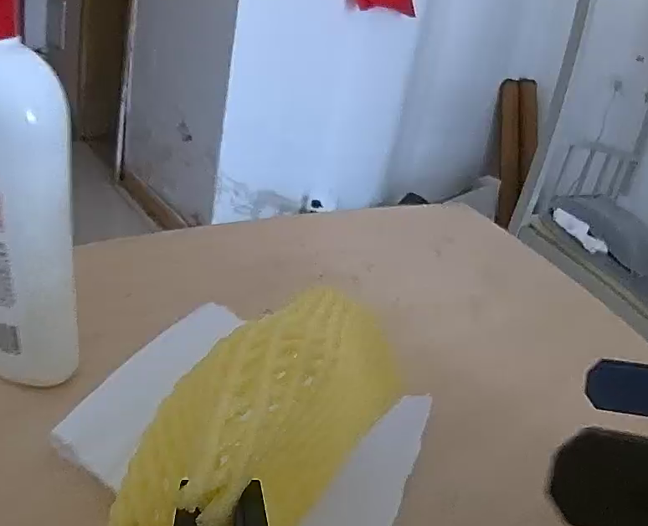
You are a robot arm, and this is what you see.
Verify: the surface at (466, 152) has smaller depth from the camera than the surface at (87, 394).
No.
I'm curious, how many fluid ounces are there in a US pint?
There are 16 US fluid ounces in a US pint.
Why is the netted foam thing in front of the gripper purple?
It's not purple; it's yellow.
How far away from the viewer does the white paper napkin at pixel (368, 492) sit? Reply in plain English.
That's 19.1 centimeters.
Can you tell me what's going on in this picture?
A yellow foam mesh sleeve lies over a white sheet on a light wooden table, with a white bottle nearby and a room with scuffed white walls behind.
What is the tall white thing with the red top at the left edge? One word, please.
Bottle
